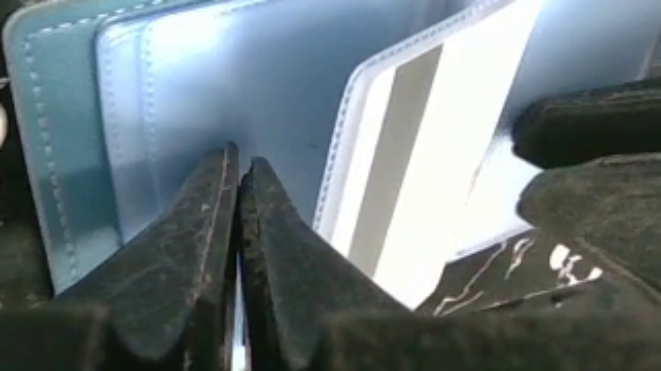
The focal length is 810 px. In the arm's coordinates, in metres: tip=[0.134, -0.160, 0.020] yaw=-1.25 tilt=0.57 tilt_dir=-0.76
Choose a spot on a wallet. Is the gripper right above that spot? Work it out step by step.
Wallet: pixel (400, 128)
Spot straight below the gripper: (216, 144)
Offset right in the picture ≈ 0.027 m
Offset up in the picture ≈ 0.008 m
Picture right, in the arm's axes = (cos(yaw), sin(yaw)) = (cos(-1.25), sin(-1.25)) = (0.315, -0.949)
Picture up, in the arm's axes = (-sin(yaw), cos(yaw)) = (0.949, 0.315)
Move = offset right * picture right + offset up * picture up = 0.027 * (0.315, -0.949) + 0.008 * (0.949, 0.315) = (0.016, -0.023) m
New position = tip + move = (0.134, -0.160) + (0.016, -0.023) = (0.150, -0.183) m
Distance to move = sqrt(0.016^2 + (-0.023)^2) = 0.028 m
Lined up (within 0.02 m)? 0.028 >= 0.02, so no
